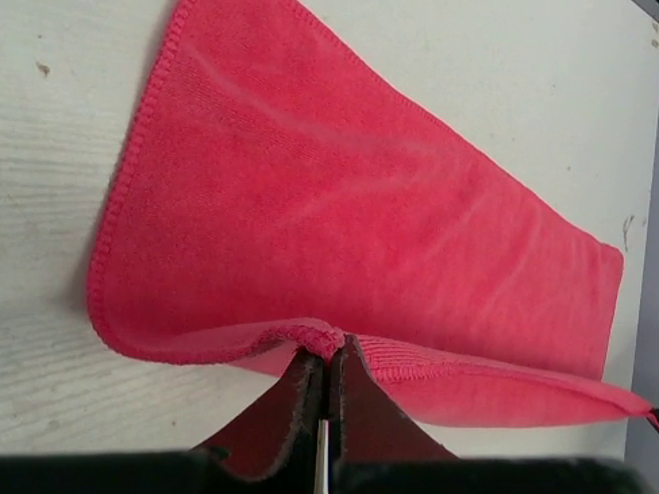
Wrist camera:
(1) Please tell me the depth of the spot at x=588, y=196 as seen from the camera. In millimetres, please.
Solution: 525 mm
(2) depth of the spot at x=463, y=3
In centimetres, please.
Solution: 34.0 cm
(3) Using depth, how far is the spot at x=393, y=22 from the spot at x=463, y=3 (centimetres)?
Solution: 7.6 cm
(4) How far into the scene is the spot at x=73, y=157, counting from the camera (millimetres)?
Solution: 191 mm
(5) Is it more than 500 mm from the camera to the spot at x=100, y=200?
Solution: Nope
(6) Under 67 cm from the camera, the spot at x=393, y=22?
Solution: Yep
